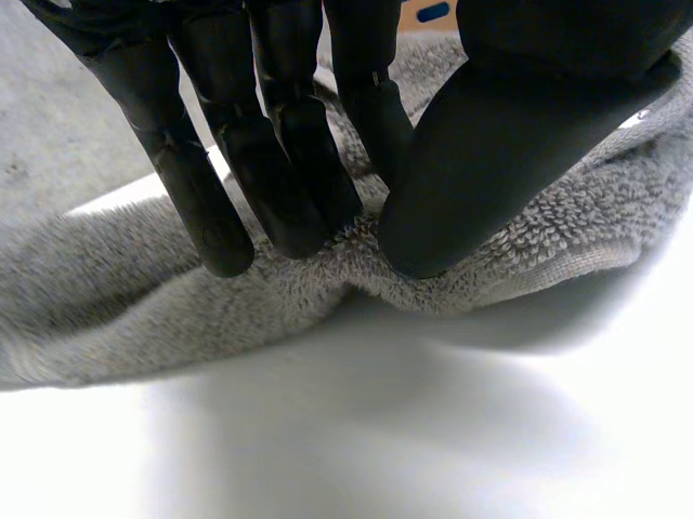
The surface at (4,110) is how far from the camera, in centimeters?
The camera is 53.7 centimeters from the surface at (4,110).

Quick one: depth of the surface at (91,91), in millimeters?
Depth: 615 millimeters.

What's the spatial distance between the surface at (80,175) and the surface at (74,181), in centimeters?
About 1.2 centimeters apart.

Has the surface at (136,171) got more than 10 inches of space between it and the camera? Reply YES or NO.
YES

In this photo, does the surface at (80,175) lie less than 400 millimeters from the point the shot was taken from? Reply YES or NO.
NO

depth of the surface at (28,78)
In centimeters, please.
Roughly 55.4 centimeters.

